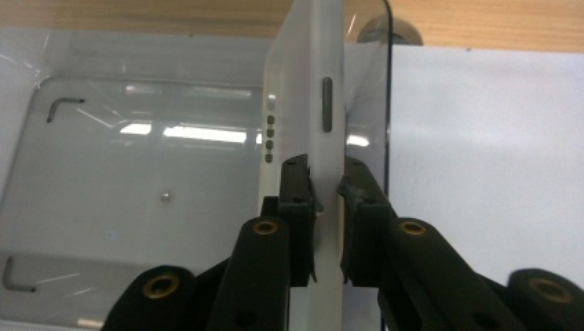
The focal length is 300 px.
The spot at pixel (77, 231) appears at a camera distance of 19.3 centimeters.
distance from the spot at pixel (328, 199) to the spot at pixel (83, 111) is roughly 20.5 centimeters
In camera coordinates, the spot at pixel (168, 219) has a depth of 19.2 centimeters.
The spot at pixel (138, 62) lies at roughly 21.7 centimeters from the camera.
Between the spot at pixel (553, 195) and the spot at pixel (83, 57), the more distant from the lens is the spot at pixel (83, 57).
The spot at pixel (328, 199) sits 8.8 centimeters from the camera.
